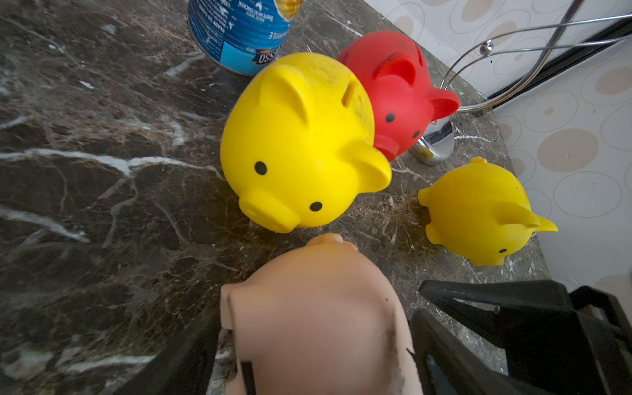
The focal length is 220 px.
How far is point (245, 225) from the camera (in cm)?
17.8
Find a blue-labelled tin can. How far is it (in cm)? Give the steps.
Pixel: (240, 30)
Edge pixels: (194, 37), (286, 37)
Span in the image = 286 - 194 = 92 px
True span: about 8.1 cm
Distance from the camera = focal length * true span / span in the image = 220 * 8.1 / 92 = 19.4 cm
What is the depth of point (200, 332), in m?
0.08
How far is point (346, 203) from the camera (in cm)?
13.6
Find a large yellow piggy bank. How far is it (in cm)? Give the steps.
Pixel: (299, 157)
Edge pixels: (264, 68), (335, 218)
Span in the image = sqrt((335 - 264)^2 + (218 - 68)^2) = 166 px
True span: about 8.5 cm
Distance from the camera = focal length * true span / span in the image = 220 * 8.5 / 166 = 11.3 cm
